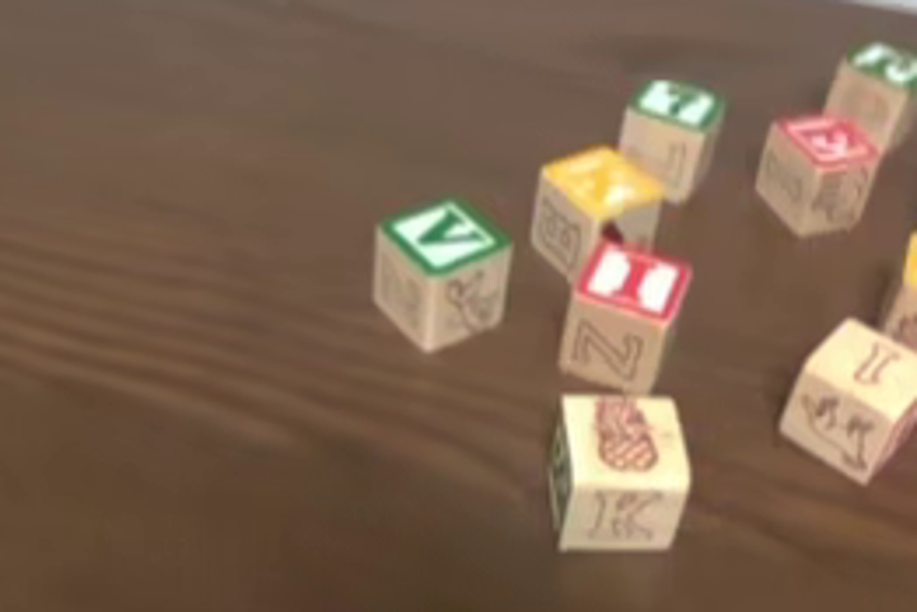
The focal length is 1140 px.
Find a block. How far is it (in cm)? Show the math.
Position in the image: (866, 379)
Endpoints: (824, 459), (889, 340)
Apparent size = √((889 − 824)² + (459 − 340)²) = 136 px
Real size ≈ 3.9 cm
Distance = focal length × real size ÷ apparent size = 1140 × 3.9 ÷ 136 = 32.7 cm
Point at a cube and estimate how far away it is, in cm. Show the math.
Position in the image: (446, 253)
Endpoints: (442, 201), (442, 344)
Apparent size = 344 − 201 = 143 px
Real size ≈ 4.4 cm
Distance = focal length × real size ÷ apparent size = 1140 × 4.4 ÷ 143 = 35.1 cm
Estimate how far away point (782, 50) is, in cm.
51.2
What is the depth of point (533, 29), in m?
0.499
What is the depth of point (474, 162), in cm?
42.2
